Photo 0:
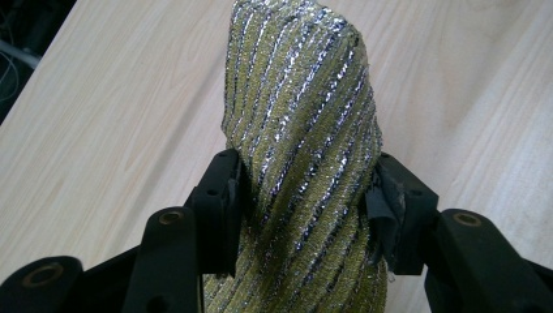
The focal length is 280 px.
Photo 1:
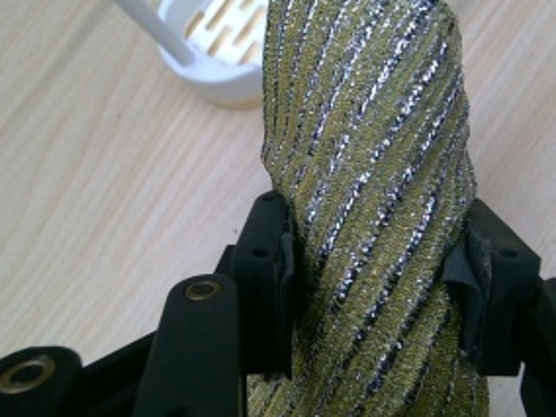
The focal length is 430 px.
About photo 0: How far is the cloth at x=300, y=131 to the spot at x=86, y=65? Straight line: 268mm.
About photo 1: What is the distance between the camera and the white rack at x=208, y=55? The camera is 185mm from the white rack at x=208, y=55.
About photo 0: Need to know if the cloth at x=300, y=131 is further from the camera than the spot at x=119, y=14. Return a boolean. false
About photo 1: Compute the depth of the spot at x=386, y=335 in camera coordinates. About 77mm.
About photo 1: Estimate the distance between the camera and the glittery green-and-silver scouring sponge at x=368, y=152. About 79mm from the camera.
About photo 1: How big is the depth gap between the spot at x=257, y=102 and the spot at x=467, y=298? by 116mm
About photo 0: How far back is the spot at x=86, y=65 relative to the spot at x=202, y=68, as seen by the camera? It's 42mm farther away.
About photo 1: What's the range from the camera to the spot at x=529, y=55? Close to 159mm.
